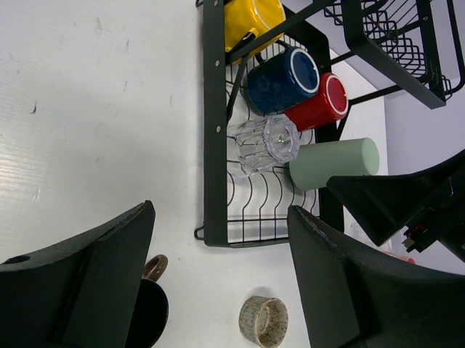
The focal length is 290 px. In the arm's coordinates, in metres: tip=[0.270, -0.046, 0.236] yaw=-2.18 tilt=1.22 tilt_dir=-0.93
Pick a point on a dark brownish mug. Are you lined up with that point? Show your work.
Dark brownish mug: pixel (149, 319)
Where the gripper would land, going straight down: (97, 223)
Offset right in the image ~ 0.037 m
Offset up in the image ~ -0.092 m
Image right, in the arm's axes = (cos(yaw), sin(yaw)) = (cos(-2.18), sin(-2.18)) = (-0.572, -0.820)
Image up, in the arm's axes = (-sin(yaw), cos(yaw)) = (0.820, -0.572)
Move = offset right * image right + offset up * image up = 0.037 * (-0.572, -0.820) + (-0.092) * (0.820, -0.572) = (-0.097, 0.022) m
New position = tip + move = (0.270, -0.046) + (-0.097, 0.022) = (0.173, -0.024) m
Distance to move = sqrt((-0.097)**2 + 0.022**2) = 0.099 m
Lined up (within 0.02 m)? 0.099 >= 0.02, so no
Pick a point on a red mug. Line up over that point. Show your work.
Red mug: pixel (327, 108)
Where the gripper would land, going straight down: (97, 223)
Offset right in the image ~ 0.306 m
Offset up in the image ~ 0.198 m
Image right, in the arm's axes = (cos(yaw), sin(yaw)) = (cos(-2.18), sin(-2.18)) = (-0.572, -0.820)
Image up, in the arm's axes = (-sin(yaw), cos(yaw)) = (0.820, -0.572)
Move = offset right * image right + offset up * image up = 0.306 * (-0.572, -0.820) + 0.198 * (0.820, -0.572) = (-0.013, -0.364) m
New position = tip + move = (0.270, -0.046) + (-0.013, -0.364) = (0.257, -0.410) m
Distance to move = sqrt((-0.013)**2 + (-0.364)**2) = 0.364 m
Already lined up (within 0.02 m)? 0.364 >= 0.02, so no
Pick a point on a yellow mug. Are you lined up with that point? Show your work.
Yellow mug: pixel (248, 17)
Where the gripper would land, going straight down: (97, 223)
Offset right in the image ~ 0.128 m
Offset up in the image ~ 0.272 m
Image right, in the arm's axes = (cos(yaw), sin(yaw)) = (cos(-2.18), sin(-2.18)) = (-0.572, -0.820)
Image up, in the arm's axes = (-sin(yaw), cos(yaw)) = (0.820, -0.572)
Move = offset right * image right + offset up * image up = 0.128 * (-0.572, -0.820) + 0.272 * (0.820, -0.572) = (0.150, -0.261) m
New position = tip + move = (0.270, -0.046) + (0.150, -0.261) = (0.420, -0.307) m
Distance to move = sqrt(0.150**2 + (-0.261)**2) = 0.301 m
Lined up (within 0.02 m)? 0.301 >= 0.02, so no
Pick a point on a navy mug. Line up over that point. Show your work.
Navy mug: pixel (285, 80)
Where the gripper would land, going straight down: (97, 223)
Offset right in the image ~ 0.209 m
Offset up in the image ~ 0.214 m
Image right, in the arm's axes = (cos(yaw), sin(yaw)) = (cos(-2.18), sin(-2.18)) = (-0.572, -0.820)
Image up, in the arm's axes = (-sin(yaw), cos(yaw)) = (0.820, -0.572)
Move = offset right * image right + offset up * image up = 0.209 * (-0.572, -0.820) + 0.214 * (0.820, -0.572) = (0.056, -0.294) m
New position = tip + move = (0.270, -0.046) + (0.056, -0.294) = (0.326, -0.340) m
Distance to move = sqrt(0.056**2 + (-0.294)**2) = 0.299 m
Already lined up (within 0.02 m)? 0.299 >= 0.02, so no
